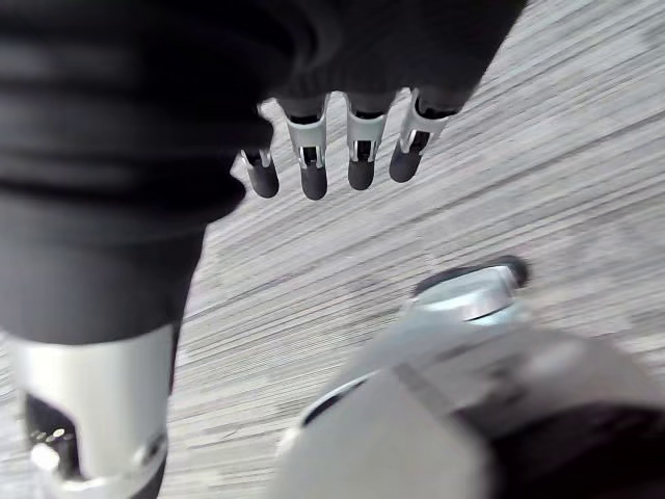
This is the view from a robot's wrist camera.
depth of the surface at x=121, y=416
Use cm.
9.8 cm.
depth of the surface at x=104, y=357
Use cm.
8.8 cm.
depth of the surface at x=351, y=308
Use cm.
54.2 cm.
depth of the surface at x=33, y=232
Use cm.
6.5 cm.
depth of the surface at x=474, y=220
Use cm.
46.2 cm.
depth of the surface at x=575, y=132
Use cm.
41.2 cm.
